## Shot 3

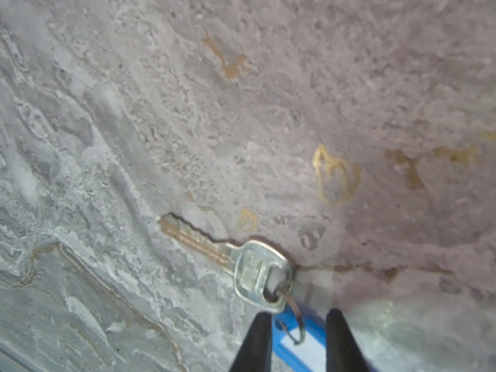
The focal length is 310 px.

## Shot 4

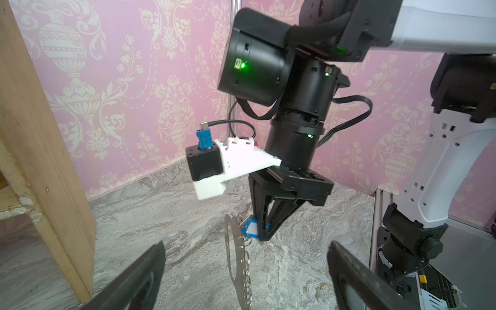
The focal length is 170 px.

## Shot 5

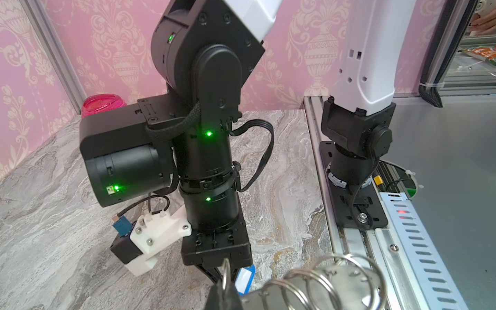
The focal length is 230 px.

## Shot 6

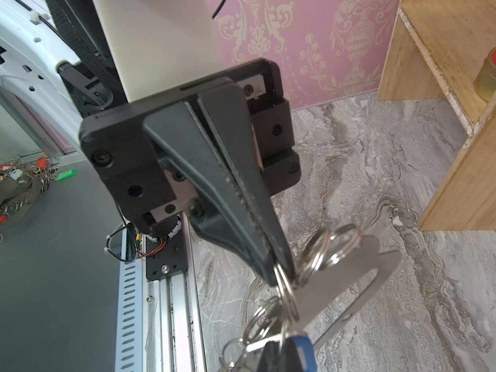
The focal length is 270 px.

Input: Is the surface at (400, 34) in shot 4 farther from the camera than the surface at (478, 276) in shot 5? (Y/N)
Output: N
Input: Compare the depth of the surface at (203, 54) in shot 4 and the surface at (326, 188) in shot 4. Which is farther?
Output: surface at (203, 54) in shot 4
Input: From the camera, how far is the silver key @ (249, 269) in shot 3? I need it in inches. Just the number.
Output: 4.4
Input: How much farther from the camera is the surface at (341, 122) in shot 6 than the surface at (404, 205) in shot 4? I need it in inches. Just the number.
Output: 13.8
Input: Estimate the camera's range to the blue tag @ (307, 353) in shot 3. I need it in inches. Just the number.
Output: 4.5
